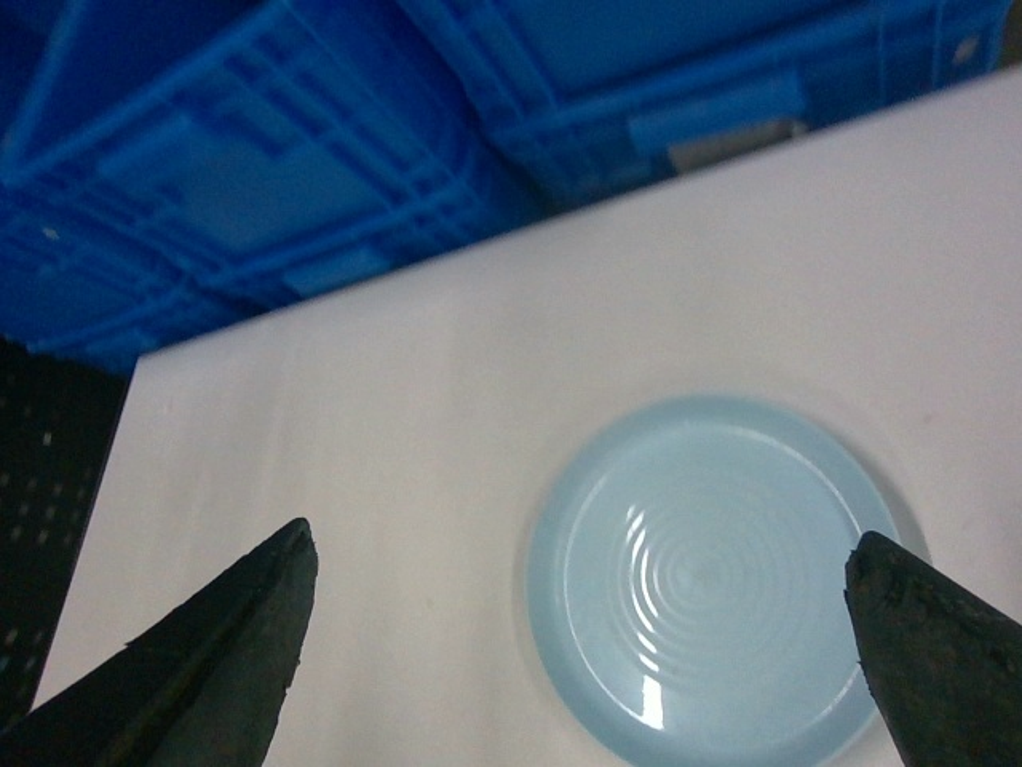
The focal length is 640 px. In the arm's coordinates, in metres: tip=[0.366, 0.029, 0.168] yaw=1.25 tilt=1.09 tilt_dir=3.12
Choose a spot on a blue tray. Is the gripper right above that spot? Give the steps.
Blue tray: at (714, 580)
Where the gripper would land: (809, 669)
Gap right in the image: about -0.037 m
Gap up in the image: about 0.042 m
Image right, in the arm's axes = (cos(yaw), sin(yaw)) = (cos(1.25), sin(1.25)) = (0.315, 0.949)
Image up, in the arm's axes = (-sin(yaw), cos(yaw)) = (-0.949, 0.315)
Move = gap right * image right + gap up * image up = -0.037 * (0.315, 0.949) + 0.042 * (-0.949, 0.315) = (-0.052, -0.022) m
Target = tip + move = (0.366, 0.029) + (-0.052, -0.022) = (0.314, 0.007) m
Length of the move = sqrt((-0.052)^2 + (-0.022)^2) = 0.056 m
Lined up (within 0.02 m)? 0.056 >= 0.02, so no
